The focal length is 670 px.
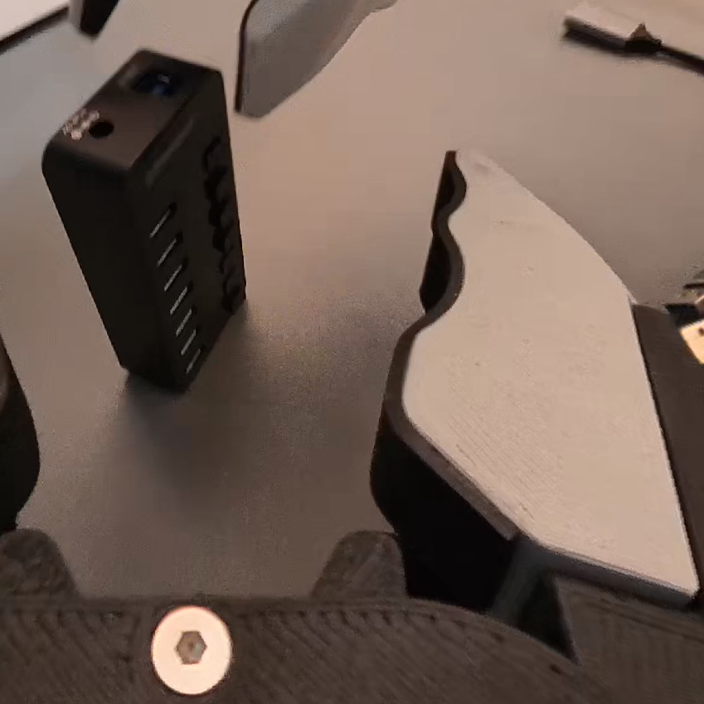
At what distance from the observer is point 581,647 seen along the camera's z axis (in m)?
0.07

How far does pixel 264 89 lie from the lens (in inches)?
5.39

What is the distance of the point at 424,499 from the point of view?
3.06 inches

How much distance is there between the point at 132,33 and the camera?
33.4cm

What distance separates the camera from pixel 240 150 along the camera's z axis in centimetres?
29.0

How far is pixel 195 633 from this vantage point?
5.7cm

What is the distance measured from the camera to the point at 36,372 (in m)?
0.23

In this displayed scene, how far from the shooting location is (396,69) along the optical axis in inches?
12.70

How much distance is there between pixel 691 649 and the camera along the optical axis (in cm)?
6.8
